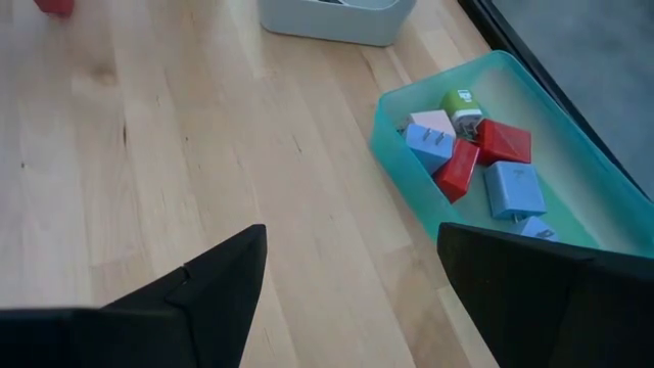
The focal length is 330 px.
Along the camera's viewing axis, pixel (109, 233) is 291 mm out.
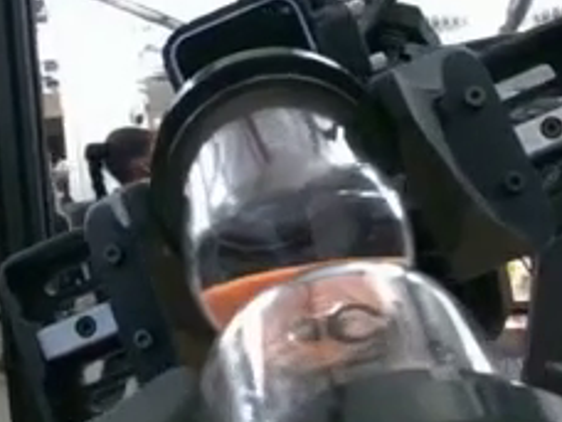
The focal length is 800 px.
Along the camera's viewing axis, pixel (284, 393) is 78 mm out.
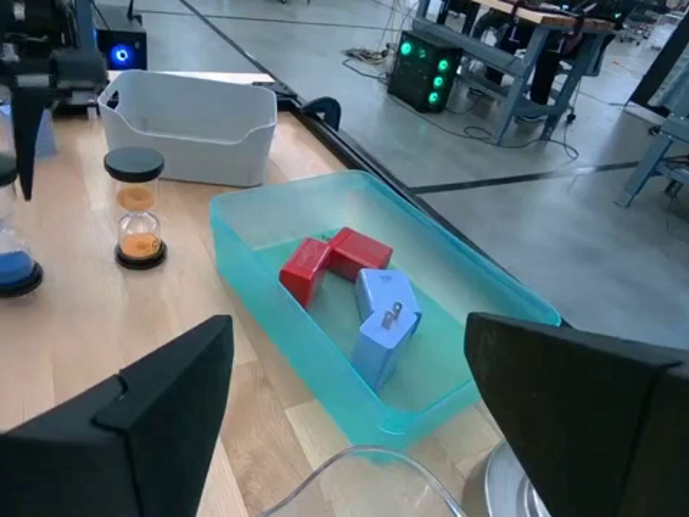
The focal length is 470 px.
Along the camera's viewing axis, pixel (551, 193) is 2836 mm out.
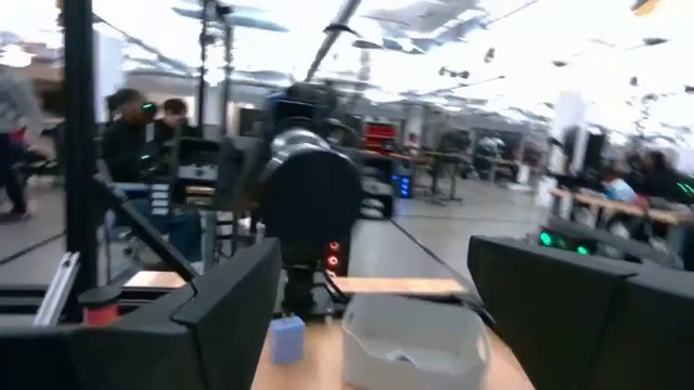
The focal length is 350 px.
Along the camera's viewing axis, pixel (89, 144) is 543 mm out.
